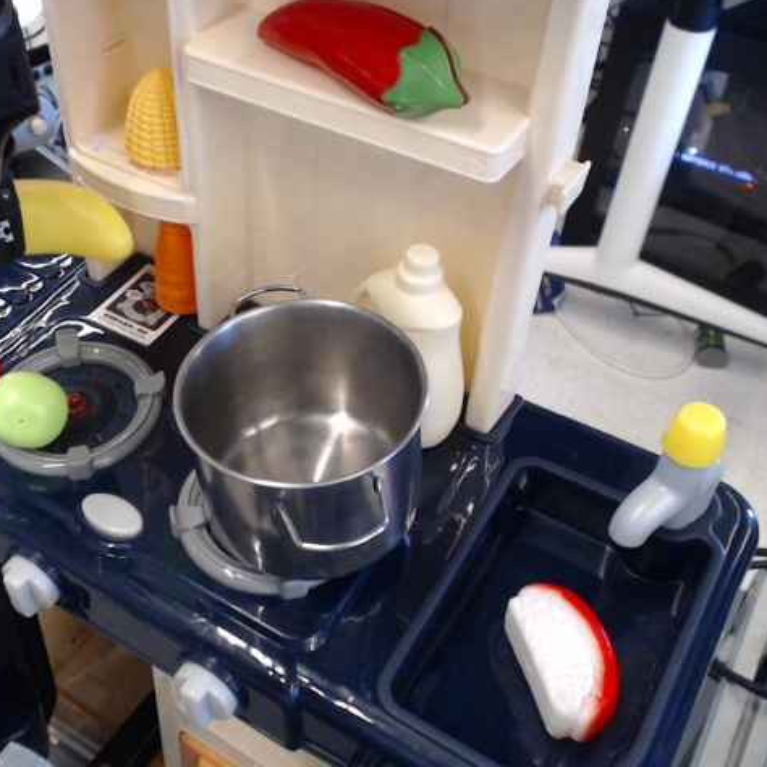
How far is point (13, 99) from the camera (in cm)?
38.3
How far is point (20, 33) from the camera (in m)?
0.365
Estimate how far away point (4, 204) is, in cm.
39.3
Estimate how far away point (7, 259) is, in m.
0.426
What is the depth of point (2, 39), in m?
0.363
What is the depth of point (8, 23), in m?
0.360
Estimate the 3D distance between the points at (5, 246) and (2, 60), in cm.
8.3
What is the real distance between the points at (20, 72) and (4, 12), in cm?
2.5
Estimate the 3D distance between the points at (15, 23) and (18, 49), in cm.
1.1
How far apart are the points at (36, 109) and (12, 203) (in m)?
0.038
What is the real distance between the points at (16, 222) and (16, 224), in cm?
0.1
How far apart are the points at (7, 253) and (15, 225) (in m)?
0.022
